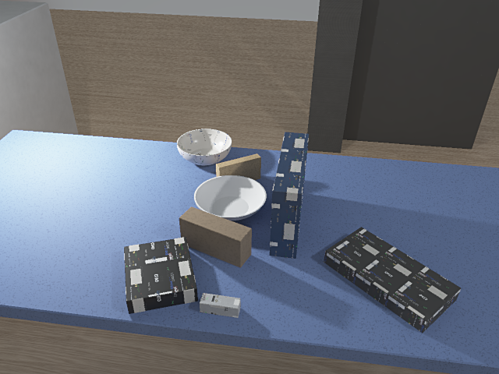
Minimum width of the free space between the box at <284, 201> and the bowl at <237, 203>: 23 mm
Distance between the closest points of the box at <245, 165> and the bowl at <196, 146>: 52 mm
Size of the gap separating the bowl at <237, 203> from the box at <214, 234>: 24 mm
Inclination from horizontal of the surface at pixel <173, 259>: 0 deg
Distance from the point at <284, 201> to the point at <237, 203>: 206 mm
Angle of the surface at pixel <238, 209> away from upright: 90 deg
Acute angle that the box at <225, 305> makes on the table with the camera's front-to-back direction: 80 deg
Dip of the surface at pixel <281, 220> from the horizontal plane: 90 deg
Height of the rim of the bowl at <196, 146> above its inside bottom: 40 mm
